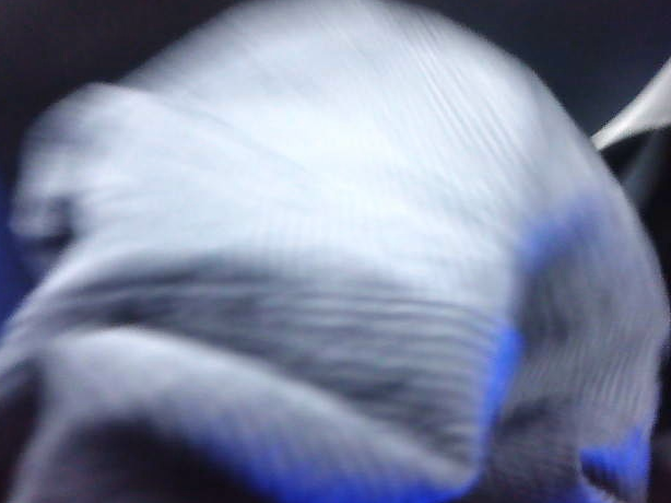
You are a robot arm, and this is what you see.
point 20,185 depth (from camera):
27 cm
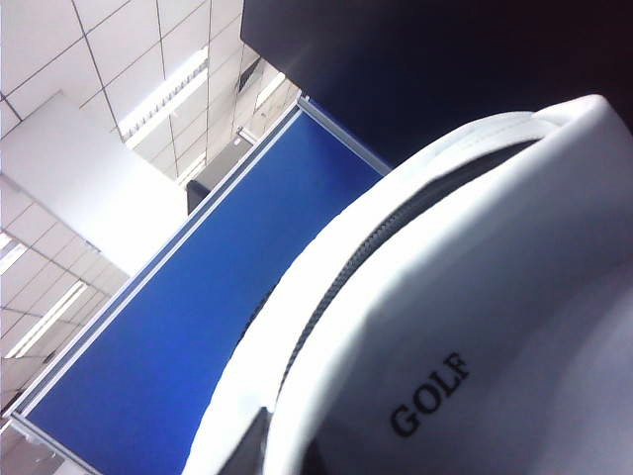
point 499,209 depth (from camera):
9 cm
